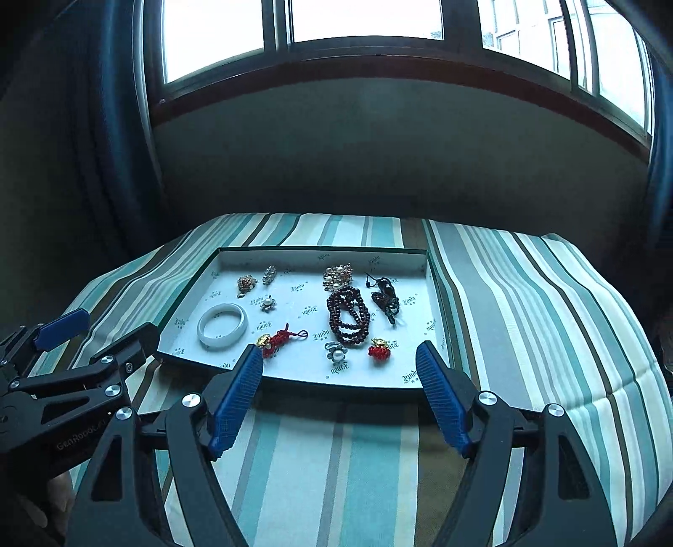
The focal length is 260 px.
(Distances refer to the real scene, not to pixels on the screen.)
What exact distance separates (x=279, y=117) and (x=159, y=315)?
621mm

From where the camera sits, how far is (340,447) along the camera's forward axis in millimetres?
190

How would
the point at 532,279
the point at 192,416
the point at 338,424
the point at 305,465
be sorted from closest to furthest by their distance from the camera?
1. the point at 192,416
2. the point at 305,465
3. the point at 338,424
4. the point at 532,279

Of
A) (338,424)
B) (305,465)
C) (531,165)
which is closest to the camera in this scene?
(305,465)

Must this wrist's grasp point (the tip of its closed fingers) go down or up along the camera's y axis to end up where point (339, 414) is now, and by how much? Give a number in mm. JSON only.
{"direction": "down", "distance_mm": 85}

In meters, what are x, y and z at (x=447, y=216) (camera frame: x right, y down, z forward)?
(0.343, -0.207, 0.751)

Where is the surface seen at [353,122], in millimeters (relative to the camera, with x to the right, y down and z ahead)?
(38, -442, 617)

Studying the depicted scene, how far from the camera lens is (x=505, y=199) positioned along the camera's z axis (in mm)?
669

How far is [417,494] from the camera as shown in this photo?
149 millimetres

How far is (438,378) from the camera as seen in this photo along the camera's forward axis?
9.4 cm

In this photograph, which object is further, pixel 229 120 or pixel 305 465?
pixel 229 120

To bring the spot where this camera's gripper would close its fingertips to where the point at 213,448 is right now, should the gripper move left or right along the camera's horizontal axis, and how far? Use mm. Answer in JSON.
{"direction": "left", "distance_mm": 40}

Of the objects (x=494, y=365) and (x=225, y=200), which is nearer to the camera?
(x=494, y=365)

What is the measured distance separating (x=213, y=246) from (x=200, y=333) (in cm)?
27.9

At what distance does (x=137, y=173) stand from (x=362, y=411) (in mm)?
940

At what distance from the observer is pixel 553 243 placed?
1.491 feet

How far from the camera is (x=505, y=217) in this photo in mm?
708

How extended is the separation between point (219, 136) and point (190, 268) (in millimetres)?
510

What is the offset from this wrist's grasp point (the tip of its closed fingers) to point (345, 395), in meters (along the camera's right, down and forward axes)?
(0.004, 0.065, 0.085)

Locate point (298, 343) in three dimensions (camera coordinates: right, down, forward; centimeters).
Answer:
(-4.7, 6.9, 28.0)

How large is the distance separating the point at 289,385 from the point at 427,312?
0.186 meters

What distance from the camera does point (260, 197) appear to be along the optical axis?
2.638 ft

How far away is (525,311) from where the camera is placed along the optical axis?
28.9 cm

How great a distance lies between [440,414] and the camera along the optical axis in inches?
3.36

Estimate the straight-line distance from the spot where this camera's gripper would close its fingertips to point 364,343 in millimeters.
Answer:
153

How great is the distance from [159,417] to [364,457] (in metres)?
0.175

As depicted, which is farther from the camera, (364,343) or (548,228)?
(548,228)
